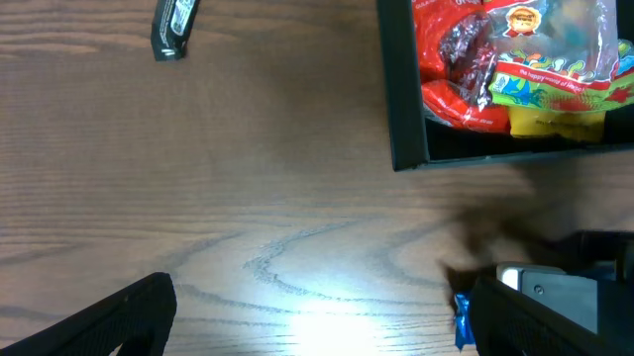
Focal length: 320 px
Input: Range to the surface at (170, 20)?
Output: Approximately 27.9 cm.
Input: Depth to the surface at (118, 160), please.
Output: Looks like 29.7 cm.
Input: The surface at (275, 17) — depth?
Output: It's 30.3 cm away.
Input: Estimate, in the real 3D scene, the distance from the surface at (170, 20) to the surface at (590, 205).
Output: Best guess: 42.2 cm.
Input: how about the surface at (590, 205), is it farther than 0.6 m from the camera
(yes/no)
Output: No
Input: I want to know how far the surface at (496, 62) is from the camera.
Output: The camera is 23.6 cm from the surface at (496, 62).
